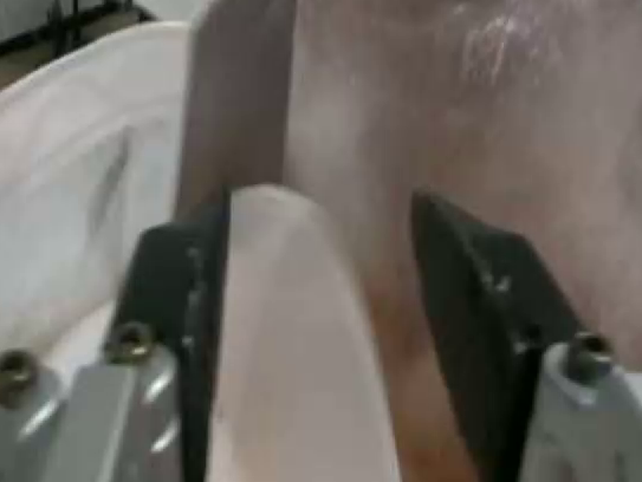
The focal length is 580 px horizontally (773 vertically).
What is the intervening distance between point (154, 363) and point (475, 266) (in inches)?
2.18

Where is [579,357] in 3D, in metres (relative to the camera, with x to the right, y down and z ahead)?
(0.036, 0.012, 0.083)

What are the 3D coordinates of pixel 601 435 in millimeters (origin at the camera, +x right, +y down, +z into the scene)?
(36, 19, 78)

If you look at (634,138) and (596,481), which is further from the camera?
(634,138)

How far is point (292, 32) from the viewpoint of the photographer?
0.969 ft

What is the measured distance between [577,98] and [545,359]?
0.186 metres

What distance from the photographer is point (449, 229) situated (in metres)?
0.112

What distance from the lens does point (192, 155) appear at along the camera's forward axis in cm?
24.5

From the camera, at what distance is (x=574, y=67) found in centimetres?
24.4

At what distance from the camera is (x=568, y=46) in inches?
9.57

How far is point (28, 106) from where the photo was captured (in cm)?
18.0

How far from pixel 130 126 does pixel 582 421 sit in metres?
0.178

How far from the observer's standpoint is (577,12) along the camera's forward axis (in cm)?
23.9

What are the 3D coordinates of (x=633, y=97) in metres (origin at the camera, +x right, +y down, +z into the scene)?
(0.123, -0.043, 0.236)

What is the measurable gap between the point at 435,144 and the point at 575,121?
0.063m

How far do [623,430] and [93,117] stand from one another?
0.180m

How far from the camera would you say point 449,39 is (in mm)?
268

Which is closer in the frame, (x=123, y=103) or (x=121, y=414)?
(x=121, y=414)

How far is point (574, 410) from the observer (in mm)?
81

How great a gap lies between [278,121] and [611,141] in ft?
0.520
